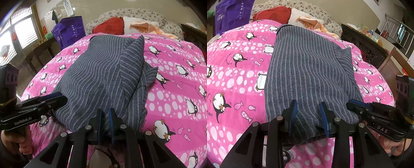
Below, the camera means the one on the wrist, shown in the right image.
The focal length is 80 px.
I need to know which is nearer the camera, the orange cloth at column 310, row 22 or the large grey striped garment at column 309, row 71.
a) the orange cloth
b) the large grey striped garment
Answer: b
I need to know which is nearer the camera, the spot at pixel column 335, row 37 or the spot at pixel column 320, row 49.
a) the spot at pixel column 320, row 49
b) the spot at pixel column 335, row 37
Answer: a
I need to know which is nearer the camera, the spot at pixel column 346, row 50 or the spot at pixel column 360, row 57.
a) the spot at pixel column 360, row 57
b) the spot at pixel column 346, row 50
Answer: b
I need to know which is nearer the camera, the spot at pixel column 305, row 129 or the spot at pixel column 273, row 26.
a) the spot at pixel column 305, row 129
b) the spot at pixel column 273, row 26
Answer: a
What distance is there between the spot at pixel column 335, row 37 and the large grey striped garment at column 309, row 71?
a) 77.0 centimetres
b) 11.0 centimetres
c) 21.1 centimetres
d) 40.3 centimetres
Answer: a
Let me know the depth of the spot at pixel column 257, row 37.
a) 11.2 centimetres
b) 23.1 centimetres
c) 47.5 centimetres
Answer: b
